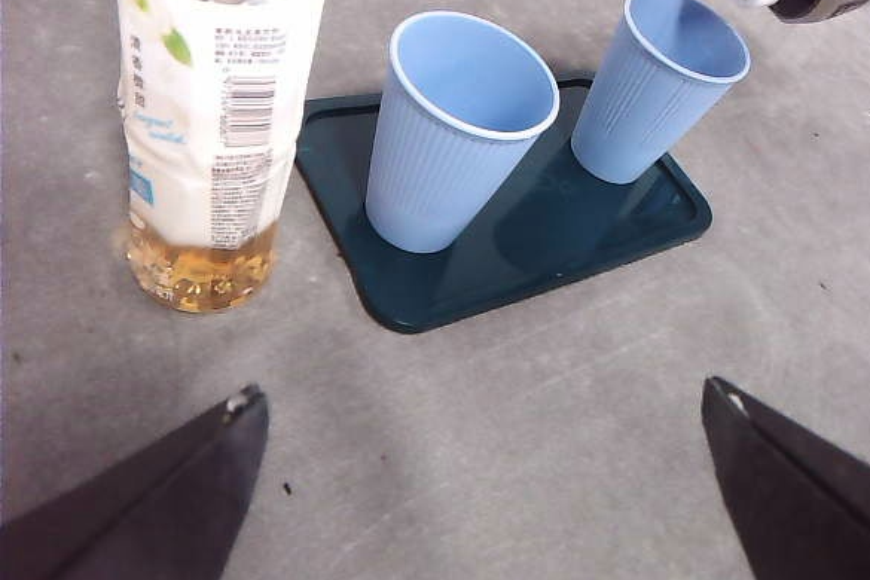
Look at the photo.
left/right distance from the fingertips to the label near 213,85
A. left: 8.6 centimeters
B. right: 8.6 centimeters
A. left: 8.6 centimeters
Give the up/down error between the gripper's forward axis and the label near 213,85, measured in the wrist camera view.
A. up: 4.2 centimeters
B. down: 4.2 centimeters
A. up: 4.2 centimeters
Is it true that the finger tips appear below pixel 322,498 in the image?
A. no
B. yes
A. no
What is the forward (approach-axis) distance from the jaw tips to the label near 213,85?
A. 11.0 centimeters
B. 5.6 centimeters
A. 11.0 centimeters
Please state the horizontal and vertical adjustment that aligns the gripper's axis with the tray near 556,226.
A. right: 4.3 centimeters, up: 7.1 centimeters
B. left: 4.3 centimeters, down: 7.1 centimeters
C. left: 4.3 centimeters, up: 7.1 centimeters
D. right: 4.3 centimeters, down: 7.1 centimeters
D. right: 4.3 centimeters, down: 7.1 centimeters
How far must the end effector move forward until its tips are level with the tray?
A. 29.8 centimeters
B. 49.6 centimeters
A. 29.8 centimeters
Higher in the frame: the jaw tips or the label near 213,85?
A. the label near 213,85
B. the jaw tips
A. the label near 213,85
